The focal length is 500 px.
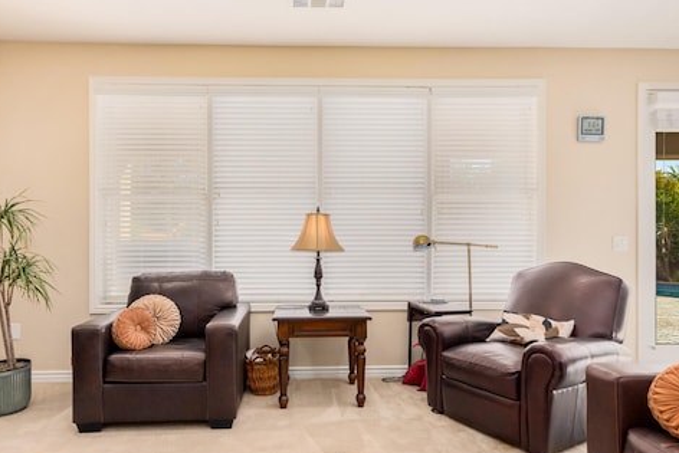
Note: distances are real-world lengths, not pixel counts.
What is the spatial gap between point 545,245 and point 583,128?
3.24 ft

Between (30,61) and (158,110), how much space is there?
1060mm

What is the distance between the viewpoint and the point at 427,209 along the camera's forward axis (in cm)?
412

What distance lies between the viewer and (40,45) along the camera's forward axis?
12.6 ft

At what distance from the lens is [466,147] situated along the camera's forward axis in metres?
4.15

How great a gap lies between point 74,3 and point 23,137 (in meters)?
1.23

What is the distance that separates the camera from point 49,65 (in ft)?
12.6

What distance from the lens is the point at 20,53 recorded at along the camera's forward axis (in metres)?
3.82

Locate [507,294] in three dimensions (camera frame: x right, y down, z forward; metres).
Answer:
(1.36, 0.55, 4.17)

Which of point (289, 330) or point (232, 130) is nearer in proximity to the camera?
point (289, 330)

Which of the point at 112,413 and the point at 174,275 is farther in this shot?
the point at 174,275

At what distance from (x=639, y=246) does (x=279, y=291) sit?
2939 millimetres

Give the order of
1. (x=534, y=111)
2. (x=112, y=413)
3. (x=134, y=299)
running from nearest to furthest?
(x=112, y=413) → (x=134, y=299) → (x=534, y=111)

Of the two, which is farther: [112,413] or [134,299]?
[134,299]

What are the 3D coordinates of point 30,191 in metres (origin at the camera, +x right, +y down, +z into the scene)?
(-2.43, -0.27, 3.82)

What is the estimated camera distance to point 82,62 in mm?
3863

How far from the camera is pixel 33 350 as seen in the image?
12.5 ft

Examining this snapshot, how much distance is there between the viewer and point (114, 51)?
3895mm

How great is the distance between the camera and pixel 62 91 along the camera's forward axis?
3.84 meters

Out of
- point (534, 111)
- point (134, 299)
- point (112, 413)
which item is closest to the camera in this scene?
point (112, 413)

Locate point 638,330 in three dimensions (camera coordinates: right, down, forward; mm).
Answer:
(2420, 844, 4219)

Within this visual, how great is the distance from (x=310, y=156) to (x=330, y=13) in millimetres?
1083

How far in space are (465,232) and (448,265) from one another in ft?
1.00
